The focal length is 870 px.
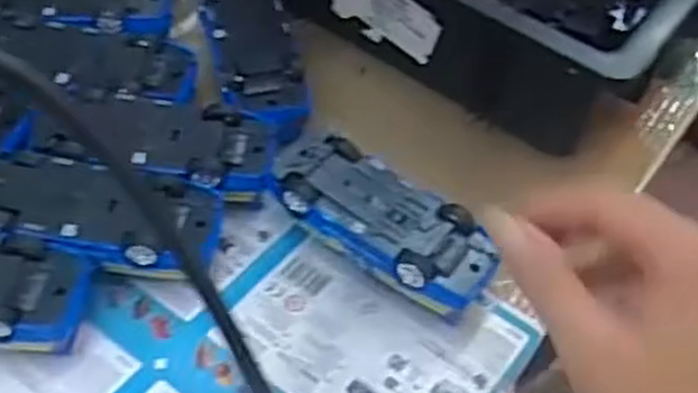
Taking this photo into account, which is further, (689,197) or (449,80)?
(689,197)

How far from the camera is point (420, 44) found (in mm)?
561

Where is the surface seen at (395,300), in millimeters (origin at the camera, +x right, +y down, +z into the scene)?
(25, 56, 470)

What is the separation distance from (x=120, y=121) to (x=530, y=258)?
10.02 inches

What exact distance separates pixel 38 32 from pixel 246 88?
0.422 feet

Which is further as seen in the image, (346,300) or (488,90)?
(488,90)

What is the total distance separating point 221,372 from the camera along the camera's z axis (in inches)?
17.25

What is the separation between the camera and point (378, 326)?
46.0 cm

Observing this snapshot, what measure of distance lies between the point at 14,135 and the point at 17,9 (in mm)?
106

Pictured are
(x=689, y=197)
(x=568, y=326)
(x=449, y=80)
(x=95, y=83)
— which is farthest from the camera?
(x=689, y=197)

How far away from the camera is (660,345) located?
0.308 metres

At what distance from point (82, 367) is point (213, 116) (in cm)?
15.6

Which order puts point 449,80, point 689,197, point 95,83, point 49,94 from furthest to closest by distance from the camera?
point 689,197
point 449,80
point 95,83
point 49,94

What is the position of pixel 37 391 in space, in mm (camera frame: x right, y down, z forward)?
(-150, 94, 425)

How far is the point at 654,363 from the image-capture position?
310 millimetres

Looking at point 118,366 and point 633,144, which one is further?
point 633,144

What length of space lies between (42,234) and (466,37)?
265 millimetres

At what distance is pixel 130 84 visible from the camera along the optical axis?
1.666ft

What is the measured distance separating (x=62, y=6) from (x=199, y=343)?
24.1cm

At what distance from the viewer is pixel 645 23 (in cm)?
51.2

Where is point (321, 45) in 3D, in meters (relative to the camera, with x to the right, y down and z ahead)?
(-0.018, -0.102, 0.593)

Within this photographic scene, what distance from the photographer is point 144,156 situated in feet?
1.558

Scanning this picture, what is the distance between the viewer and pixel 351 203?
18.21 inches
